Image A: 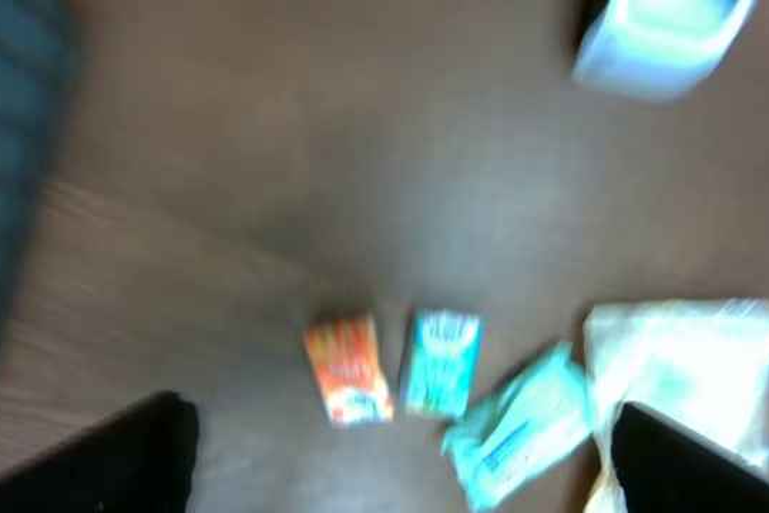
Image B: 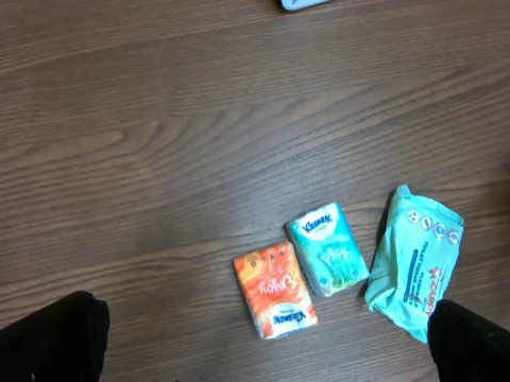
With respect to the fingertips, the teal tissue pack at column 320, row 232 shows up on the right side of the frame.
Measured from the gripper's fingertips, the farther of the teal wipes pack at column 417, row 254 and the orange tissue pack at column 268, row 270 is the teal wipes pack.
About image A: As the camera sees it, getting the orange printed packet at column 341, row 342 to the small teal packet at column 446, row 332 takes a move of 0.08 metres right, 0.01 metres up and 0.00 metres forward.
